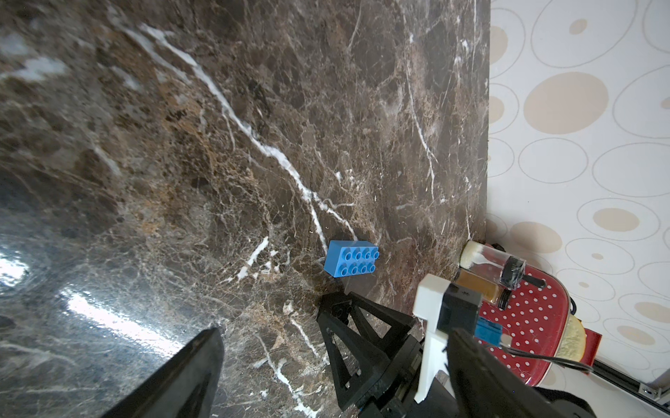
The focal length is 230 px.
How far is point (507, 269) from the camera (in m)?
0.48
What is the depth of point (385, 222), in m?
0.31
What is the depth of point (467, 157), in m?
0.43
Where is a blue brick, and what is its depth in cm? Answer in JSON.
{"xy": [350, 256], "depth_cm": 24.7}
